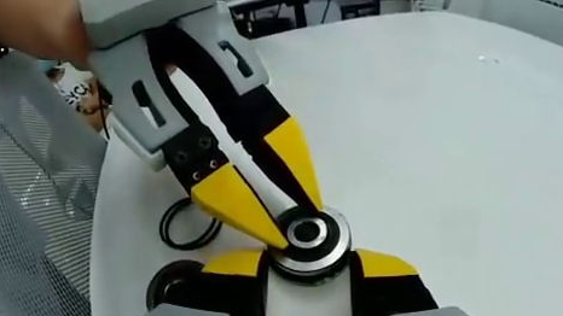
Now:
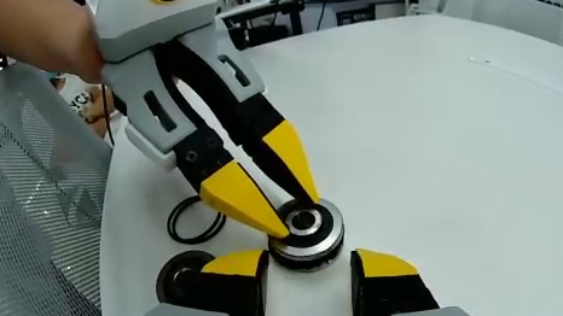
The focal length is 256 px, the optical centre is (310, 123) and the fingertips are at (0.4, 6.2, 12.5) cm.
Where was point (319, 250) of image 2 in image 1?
[323, 265]
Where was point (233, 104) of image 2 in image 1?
[233, 97]
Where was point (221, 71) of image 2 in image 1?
[221, 60]
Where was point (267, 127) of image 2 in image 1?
[270, 124]
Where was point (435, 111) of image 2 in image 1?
[444, 111]
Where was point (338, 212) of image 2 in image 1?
[346, 223]
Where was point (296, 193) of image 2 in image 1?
[299, 199]
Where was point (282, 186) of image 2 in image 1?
[283, 190]
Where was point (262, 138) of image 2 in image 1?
[264, 137]
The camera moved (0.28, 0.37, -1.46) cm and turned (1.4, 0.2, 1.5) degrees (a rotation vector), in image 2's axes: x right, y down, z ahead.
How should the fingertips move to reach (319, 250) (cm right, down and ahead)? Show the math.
In image 1: (323, 265)
Lens distortion: too large to triangulate
Estimated depth ~ 11.6 cm
Right of the camera ~ 0.5 cm
Down from the camera ~ 6.3 cm
Offset = (right, down, depth) - fingertips = (0.5, 6.3, 11.6) - (0.4, 6.2, 12.5) = (0.1, 0.1, -0.9) cm
Would closing now pinch that exact spot? yes
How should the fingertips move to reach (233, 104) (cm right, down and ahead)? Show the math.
In image 1: (233, 97)
Lens distortion: small
With the camera's turn undone = (233, 97) rotated by (-1.4, -0.2, -1.5) degrees = (232, 105)
Parallax in x = 232 - 233 = -1 px, too small to triangulate
Estimated depth ~ 13.5 cm
Right of the camera ~ -4.2 cm
Down from the camera ~ -1.1 cm
Offset = (right, down, depth) - fingertips = (-4.2, -1.1, 13.5) - (0.4, 6.2, 12.5) = (-4.6, -7.3, 1.0) cm
Would closing now pinch that exact spot? no
